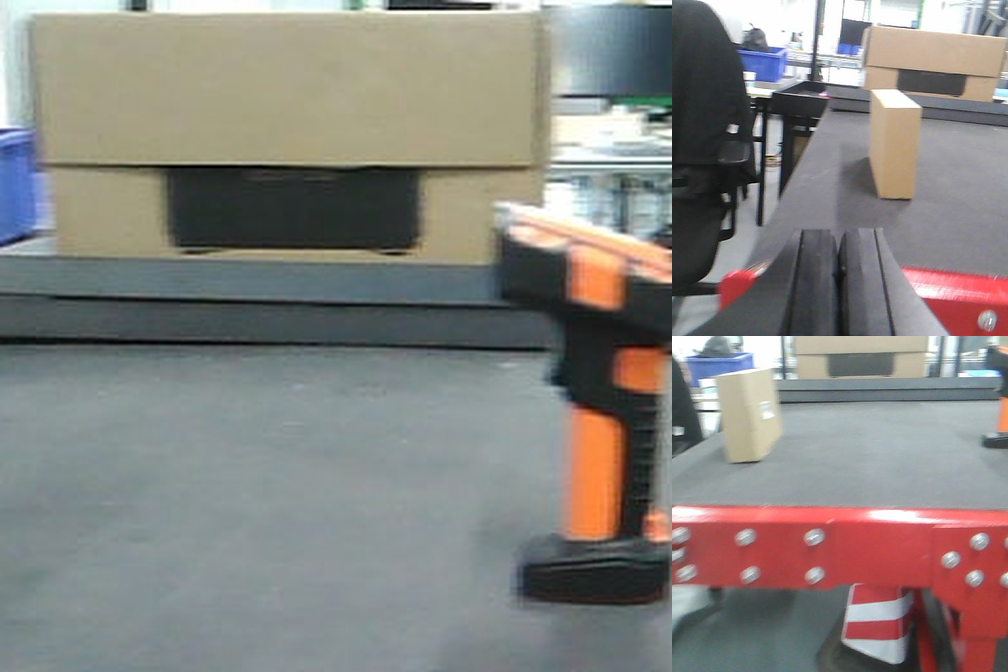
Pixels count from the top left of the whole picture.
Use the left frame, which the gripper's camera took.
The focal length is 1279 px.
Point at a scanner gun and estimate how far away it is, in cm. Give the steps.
Location: (601, 405)
Edges: (595, 227), (595, 603)
Apparent size = 603 − 227 = 376 px
Physical size ≈ 17.0 cm
Distance from the camera = focal length × physical size / apparent size = 1279 × 17.0 / 376 = 57.8 cm
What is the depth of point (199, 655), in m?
0.56
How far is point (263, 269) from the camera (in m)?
1.16
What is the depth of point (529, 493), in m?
0.77
